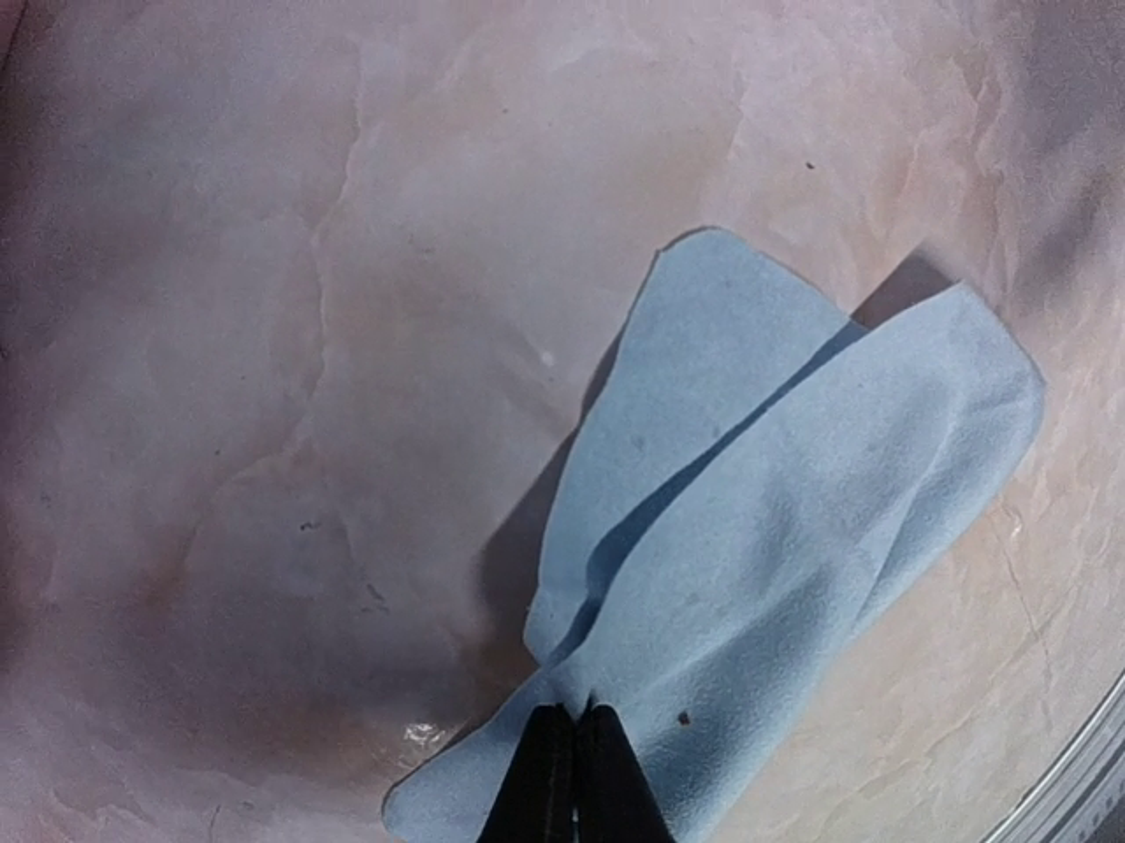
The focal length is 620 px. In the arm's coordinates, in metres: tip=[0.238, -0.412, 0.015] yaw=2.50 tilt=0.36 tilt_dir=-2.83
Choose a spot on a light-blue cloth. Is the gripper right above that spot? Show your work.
Light-blue cloth: pixel (776, 464)
Where the gripper would land: (562, 704)
Error right in the picture ≈ 0.036 m
Error up in the picture ≈ 0.042 m
Picture right, in the arm's axes = (cos(yaw), sin(yaw)) = (cos(2.50), sin(2.50)) = (-0.801, 0.598)
Picture up, in the arm's axes = (-sin(yaw), cos(yaw)) = (-0.598, -0.801)
Move = error right · picture right + error up · picture up = 0.036 · (-0.801, 0.598) + 0.042 · (-0.598, -0.801) = (-0.054, -0.012) m
Target = tip + move = (0.238, -0.412) + (-0.054, -0.012) = (0.184, -0.424) m
Length of the move = √((-0.054)² + (-0.012)²) = 0.055 m
Lined up (within 0.02 m)? 0.055 ≥ 0.02, so no
